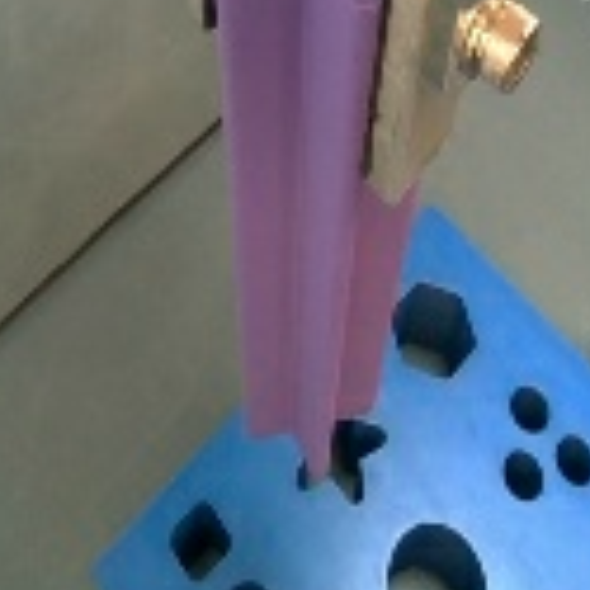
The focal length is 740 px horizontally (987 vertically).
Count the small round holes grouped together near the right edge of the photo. There are three small round holes grouped there.
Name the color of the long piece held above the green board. Purple, but the board is blue.
For pixel 186,280 and pixel 318,162, whose distance to the camera is larger? pixel 186,280
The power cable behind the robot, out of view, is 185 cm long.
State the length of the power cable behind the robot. The power cable is 185 cm long.
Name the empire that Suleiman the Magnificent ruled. The Ottoman Empire
For pixel 219,134 and the block at 474,573, which is farther from the camera? pixel 219,134
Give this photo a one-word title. Insertion
